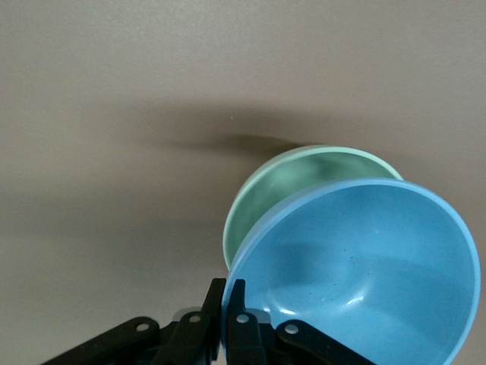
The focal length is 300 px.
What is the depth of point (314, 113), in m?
0.221
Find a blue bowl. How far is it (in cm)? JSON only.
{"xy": [364, 274], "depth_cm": 19.1}
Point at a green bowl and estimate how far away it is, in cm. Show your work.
Position in the image: (295, 172)
Edges: (224, 228), (368, 152)
Size in the image = sqrt((368 - 224)^2 + (228 - 152)^2) = 163 px
Physical size: about 11.2 cm
Depth = focal length * physical size / size in the image = 300 * 11.2 / 163 = 20.6 cm
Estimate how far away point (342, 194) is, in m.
0.173
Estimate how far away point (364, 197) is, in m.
0.171
